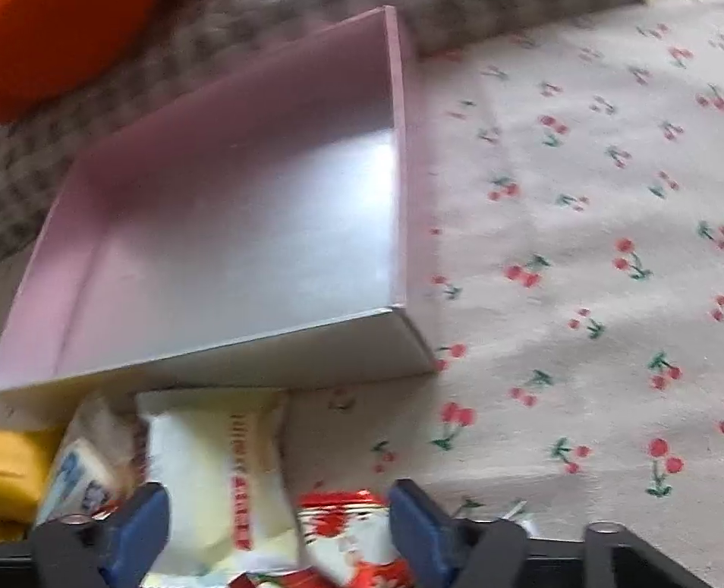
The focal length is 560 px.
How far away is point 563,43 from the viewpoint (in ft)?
0.918

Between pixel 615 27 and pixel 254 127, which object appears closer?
pixel 615 27

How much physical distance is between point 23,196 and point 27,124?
6.6 cm

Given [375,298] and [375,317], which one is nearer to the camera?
[375,317]

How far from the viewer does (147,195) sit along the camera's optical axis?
379 mm

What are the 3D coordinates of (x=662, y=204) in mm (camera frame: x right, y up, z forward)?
(123, 39, 207)

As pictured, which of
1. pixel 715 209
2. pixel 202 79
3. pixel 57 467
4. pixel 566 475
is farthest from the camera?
pixel 202 79

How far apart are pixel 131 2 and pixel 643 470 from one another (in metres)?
0.380

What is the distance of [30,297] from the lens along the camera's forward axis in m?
0.318

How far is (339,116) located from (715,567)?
0.291m

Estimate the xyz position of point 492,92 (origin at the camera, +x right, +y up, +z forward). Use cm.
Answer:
(7.1, 10.6, 28.2)

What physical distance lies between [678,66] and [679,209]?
0.309 ft

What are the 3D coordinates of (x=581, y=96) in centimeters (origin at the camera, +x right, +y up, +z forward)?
(11.0, 9.9, 25.5)

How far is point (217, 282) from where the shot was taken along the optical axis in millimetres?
296

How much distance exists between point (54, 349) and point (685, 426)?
1.133 feet

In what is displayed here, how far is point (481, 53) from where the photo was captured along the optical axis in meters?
0.303

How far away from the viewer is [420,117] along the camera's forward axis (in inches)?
11.04

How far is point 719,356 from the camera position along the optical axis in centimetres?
16.8

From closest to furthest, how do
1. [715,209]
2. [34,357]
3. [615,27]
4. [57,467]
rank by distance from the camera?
[715,209]
[57,467]
[615,27]
[34,357]

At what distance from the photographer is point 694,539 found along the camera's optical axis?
14.1 cm

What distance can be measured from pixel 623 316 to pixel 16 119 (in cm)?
48.8

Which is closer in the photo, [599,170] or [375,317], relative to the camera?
[375,317]

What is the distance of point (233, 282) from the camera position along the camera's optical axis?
0.950ft
